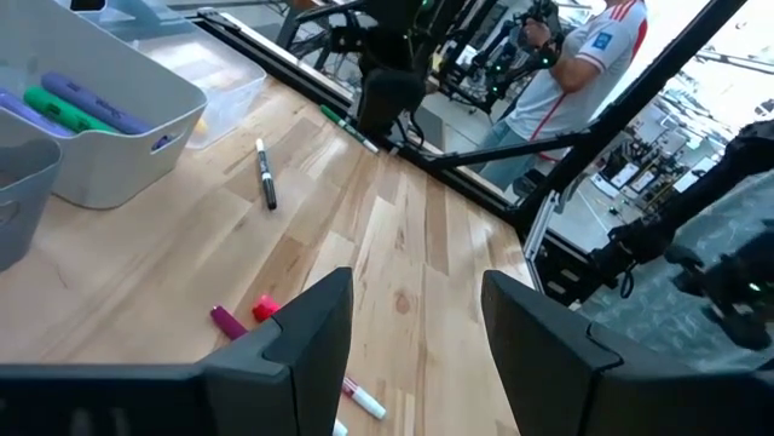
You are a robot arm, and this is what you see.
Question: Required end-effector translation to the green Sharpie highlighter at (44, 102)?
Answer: Left by 32.3 cm, up by 3.7 cm and forward by 26.8 cm.

